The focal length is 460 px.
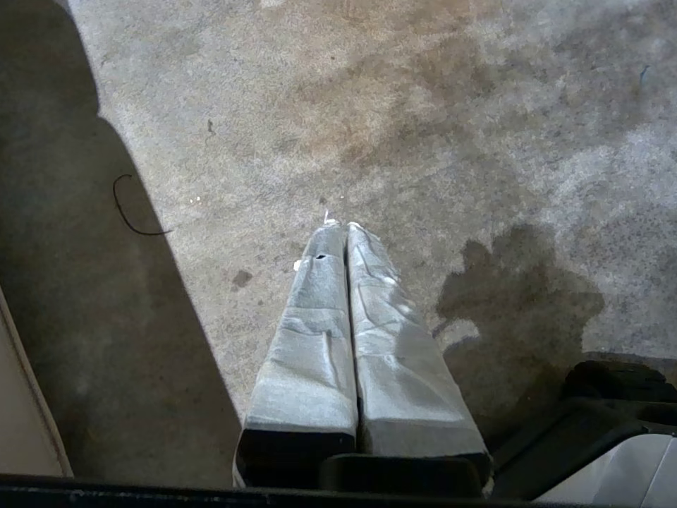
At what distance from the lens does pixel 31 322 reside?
0.548 metres

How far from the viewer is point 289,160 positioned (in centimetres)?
56.3

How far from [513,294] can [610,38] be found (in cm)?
33.1

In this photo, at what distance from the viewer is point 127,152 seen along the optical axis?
1.817 ft

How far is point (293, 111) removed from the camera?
56.3 cm

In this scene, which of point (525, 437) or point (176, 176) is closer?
point (525, 437)

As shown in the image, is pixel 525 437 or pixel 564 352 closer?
pixel 525 437

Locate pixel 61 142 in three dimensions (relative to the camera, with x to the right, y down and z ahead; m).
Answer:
(-0.351, -0.141, 0.549)

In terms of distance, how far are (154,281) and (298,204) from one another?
0.206 m

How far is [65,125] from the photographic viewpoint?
0.550 meters

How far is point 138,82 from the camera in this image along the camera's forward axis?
0.554 meters

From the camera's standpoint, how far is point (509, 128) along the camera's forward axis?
1.891 feet

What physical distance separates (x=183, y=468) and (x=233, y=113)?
452 millimetres

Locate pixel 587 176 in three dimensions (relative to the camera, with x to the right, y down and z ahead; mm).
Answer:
(300, -95, 582)

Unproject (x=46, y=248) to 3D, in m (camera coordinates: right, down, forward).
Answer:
(-0.373, -0.007, 0.549)

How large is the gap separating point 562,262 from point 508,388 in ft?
0.554

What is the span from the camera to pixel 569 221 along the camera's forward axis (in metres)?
0.582

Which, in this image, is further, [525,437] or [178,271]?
[178,271]

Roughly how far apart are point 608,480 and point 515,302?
10.45 inches

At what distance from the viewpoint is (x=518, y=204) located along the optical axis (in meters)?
0.578

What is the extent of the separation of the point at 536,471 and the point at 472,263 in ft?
0.855
